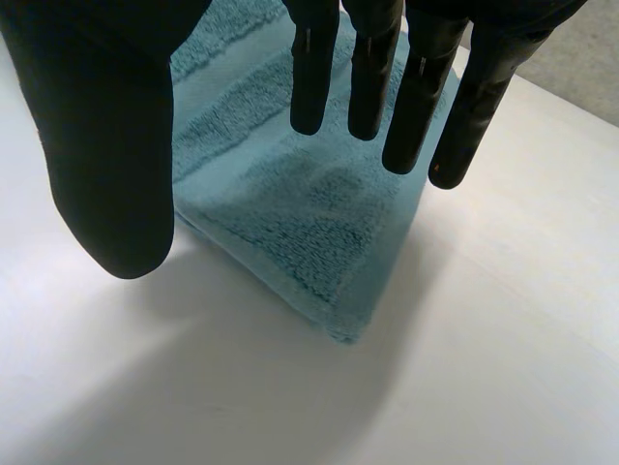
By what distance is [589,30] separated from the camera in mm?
536

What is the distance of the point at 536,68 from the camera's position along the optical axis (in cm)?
58.8

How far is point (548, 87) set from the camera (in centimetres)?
58.7

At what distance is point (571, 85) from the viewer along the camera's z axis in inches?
22.52

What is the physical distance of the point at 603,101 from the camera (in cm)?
55.7

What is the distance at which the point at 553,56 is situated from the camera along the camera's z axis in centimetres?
57.1

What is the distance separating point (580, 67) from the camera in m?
0.557
